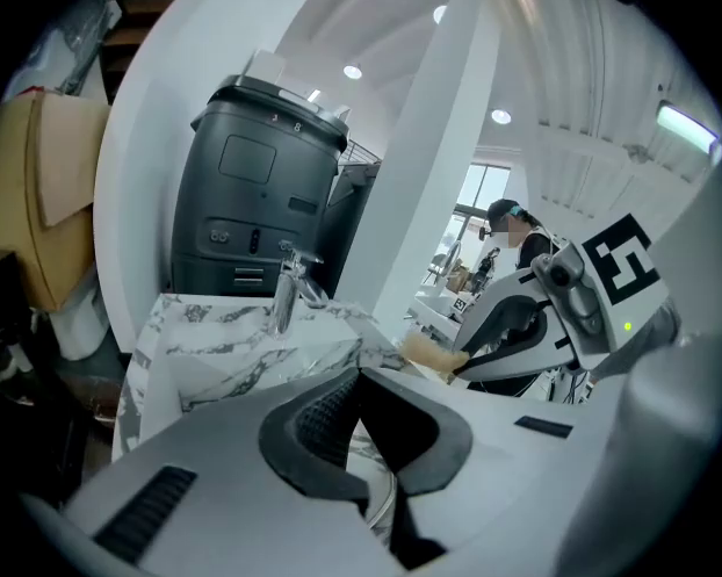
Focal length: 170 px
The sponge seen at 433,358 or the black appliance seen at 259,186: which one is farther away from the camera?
The black appliance
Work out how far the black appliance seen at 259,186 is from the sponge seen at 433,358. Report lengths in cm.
Roughly 63.7 cm
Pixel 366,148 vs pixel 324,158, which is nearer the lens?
Pixel 324,158
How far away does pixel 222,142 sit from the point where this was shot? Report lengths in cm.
Roughly 33.5 cm
